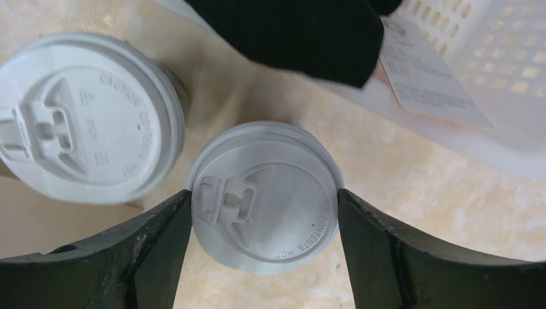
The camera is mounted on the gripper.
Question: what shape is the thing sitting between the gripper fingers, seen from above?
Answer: it's round.

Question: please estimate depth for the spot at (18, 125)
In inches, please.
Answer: 5.1 in.

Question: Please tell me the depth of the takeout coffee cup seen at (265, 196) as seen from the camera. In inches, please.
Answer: 5.6 in.

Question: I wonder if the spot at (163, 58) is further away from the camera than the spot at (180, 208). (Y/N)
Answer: Y.

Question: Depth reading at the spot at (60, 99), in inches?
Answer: 5.1 in.

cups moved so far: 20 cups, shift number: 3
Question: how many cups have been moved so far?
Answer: 20 cups have been moved so far.

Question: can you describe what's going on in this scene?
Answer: a gripper with two dark fingers is closed around, or about to close around, a lidded cup on a light, speckled surface. another lidded cup sits to the left, and there's a pale plastic basket with something black and a printed tag near the top.

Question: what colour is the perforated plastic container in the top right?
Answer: it's white.

